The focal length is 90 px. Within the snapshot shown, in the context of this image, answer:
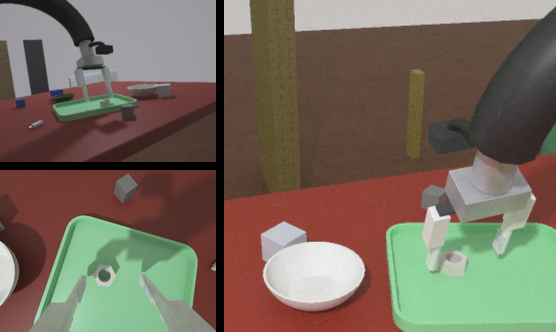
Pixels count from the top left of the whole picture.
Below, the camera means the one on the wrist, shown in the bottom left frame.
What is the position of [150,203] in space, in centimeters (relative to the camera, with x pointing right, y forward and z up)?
(9.0, 18.8, 9.9)

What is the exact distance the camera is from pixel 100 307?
0.504 feet

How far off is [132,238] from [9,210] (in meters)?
0.23

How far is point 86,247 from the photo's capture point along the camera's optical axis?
6.44 inches

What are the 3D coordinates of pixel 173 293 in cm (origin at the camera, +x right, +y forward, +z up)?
(12.1, 16.7, -7.8)

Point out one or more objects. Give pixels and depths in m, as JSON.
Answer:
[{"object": "nut", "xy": [107, 281], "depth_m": 0.145}, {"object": "block", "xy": [125, 188], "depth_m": 0.156}, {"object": "tray", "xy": [127, 265], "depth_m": 0.166}]

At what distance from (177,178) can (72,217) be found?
0.798 ft

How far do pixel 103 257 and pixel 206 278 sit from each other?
0.21m

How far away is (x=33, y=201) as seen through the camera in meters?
0.17

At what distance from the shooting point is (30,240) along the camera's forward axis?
160 millimetres

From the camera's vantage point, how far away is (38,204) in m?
0.17

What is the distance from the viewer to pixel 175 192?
7.74 inches

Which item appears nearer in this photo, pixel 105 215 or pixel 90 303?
pixel 90 303

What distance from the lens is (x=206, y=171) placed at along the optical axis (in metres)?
0.21

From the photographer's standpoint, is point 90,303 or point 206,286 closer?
point 90,303

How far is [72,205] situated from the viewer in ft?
0.57

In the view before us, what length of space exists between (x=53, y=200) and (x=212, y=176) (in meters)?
0.36
